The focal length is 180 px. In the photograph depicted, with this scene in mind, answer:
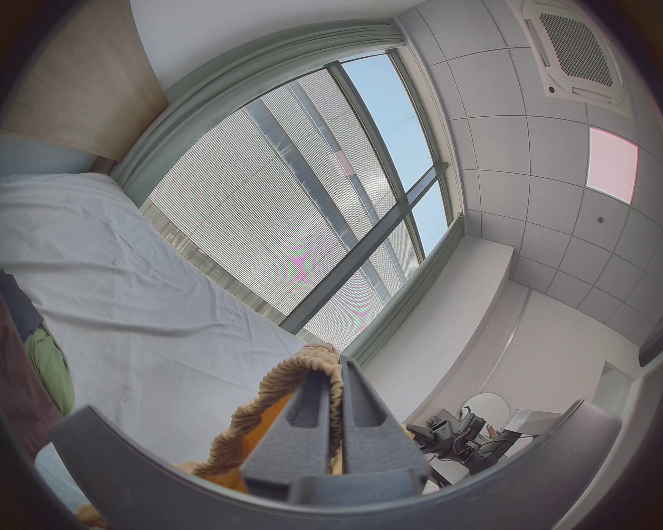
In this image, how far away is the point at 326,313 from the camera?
1.571 m

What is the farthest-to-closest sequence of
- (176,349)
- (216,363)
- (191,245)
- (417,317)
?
(417,317) > (191,245) > (216,363) > (176,349)

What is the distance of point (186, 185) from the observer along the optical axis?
803 millimetres

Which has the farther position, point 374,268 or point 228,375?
point 374,268

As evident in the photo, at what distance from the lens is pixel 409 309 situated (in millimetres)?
2046

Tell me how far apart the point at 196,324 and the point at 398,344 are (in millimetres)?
2032

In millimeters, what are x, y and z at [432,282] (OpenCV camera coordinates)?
(1353, 231, 2170)

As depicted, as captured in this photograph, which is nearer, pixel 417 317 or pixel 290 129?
pixel 290 129

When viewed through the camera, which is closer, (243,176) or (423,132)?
(243,176)

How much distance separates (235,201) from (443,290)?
2.415 meters

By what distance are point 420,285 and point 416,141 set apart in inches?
66.54

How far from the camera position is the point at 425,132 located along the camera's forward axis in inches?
63.79

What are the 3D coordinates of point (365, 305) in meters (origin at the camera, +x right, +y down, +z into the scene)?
(0.370, 0.424, 1.825)

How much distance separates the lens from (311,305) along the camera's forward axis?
145.9 centimetres

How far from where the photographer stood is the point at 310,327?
1.523m

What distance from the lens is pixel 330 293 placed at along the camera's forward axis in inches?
57.83

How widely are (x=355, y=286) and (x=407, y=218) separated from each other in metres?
0.918

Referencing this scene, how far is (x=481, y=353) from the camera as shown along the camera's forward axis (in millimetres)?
1829

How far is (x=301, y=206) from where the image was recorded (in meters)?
1.243

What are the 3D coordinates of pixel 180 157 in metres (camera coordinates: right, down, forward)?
(-0.781, -0.561, 0.663)

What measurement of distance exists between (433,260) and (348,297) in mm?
1223

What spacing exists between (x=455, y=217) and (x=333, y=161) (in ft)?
6.829

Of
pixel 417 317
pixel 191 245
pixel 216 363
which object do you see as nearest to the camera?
pixel 216 363
